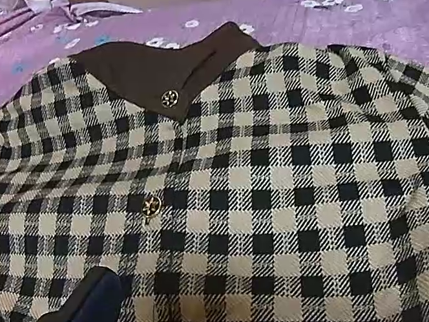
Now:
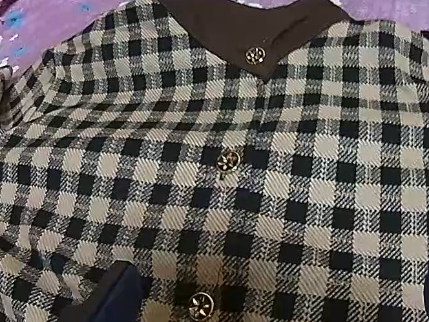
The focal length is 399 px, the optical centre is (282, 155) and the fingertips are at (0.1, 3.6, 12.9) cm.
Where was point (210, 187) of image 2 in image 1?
[137, 232]
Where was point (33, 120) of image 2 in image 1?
out of view
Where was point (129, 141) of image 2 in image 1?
[63, 199]
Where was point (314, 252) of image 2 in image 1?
[237, 280]
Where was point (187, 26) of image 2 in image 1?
[105, 80]
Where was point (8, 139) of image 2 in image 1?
out of view
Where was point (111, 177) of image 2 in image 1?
[51, 235]
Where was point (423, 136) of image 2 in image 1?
[333, 152]
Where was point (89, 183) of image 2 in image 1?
[34, 243]
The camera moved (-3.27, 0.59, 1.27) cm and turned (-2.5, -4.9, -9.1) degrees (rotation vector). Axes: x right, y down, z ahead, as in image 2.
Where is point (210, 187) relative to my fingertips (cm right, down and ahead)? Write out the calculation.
In image 1: (137, 232)
Lens distortion: too large to triangulate
Depth by eye ≈ 22.7 cm
Right of the camera = (x − centre x) × depth / focal length = (210 − 282) × 22.7 / 399 = -4.1 cm
Down from the camera = (y − centre y) × depth / focal length = (187 − 155) × 22.7 / 399 = 1.8 cm
From the fingertips = (right, down, depth) − fingertips = (-4.1, 1.8, 22.7) − (0.1, 3.6, 12.9) = (-4.2, -1.8, 9.8) cm
Between the fingers? no
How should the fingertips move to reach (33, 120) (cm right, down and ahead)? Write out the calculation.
In image 1: out of view, so can't triangulate
Depth by eye ≈ 27.1 cm
Right of the camera ≈ -19.7 cm
Down from the camera ≈ -2.8 cm
From the fingertips = (right, down, depth) − fingertips = (-19.7, -2.8, 27.1) − (0.1, 3.6, 12.9) = (-19.8, -6.4, 14.2) cm
Between the fingers? no
